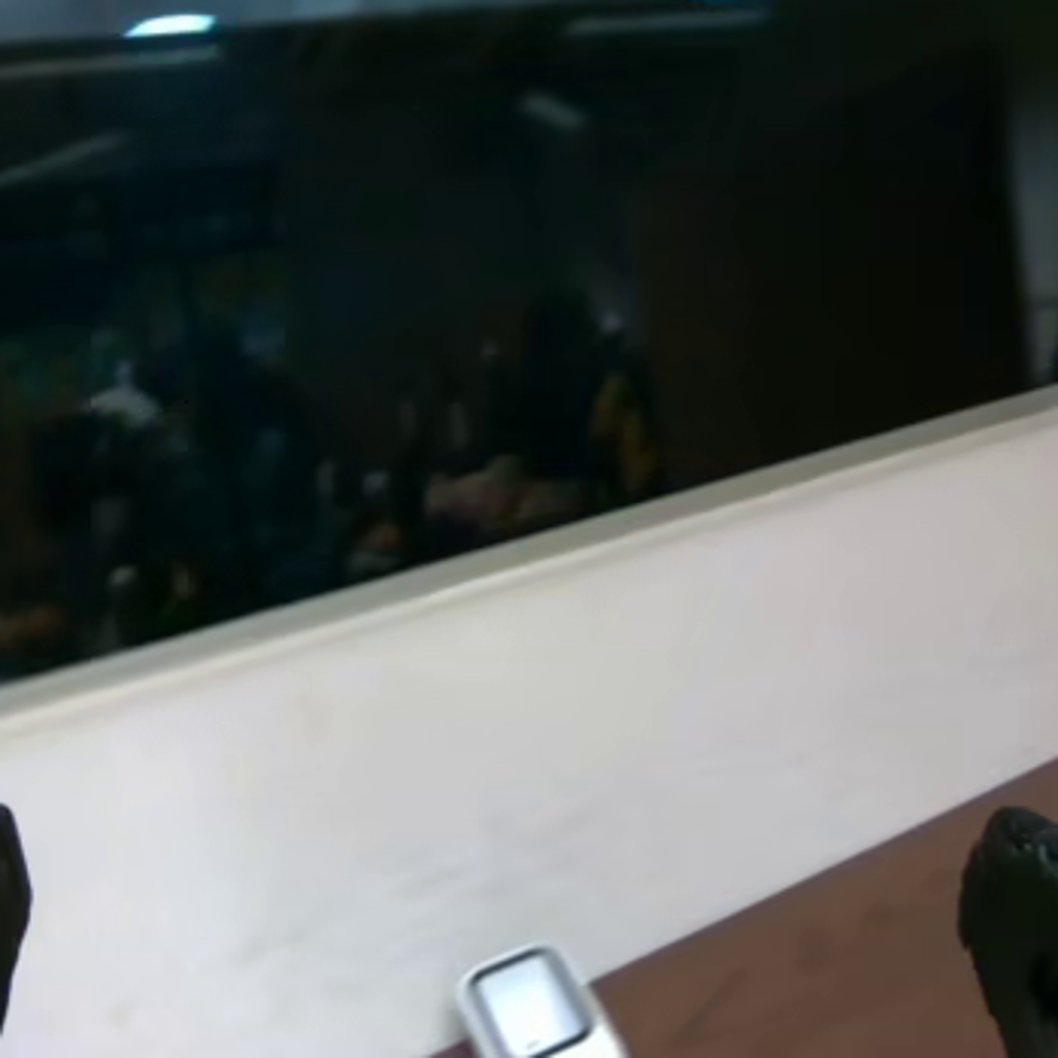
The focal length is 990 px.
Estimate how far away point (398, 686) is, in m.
0.748
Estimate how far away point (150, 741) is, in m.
0.684
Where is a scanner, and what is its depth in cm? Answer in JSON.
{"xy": [535, 1007], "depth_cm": 70.1}
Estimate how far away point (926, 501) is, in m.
0.933
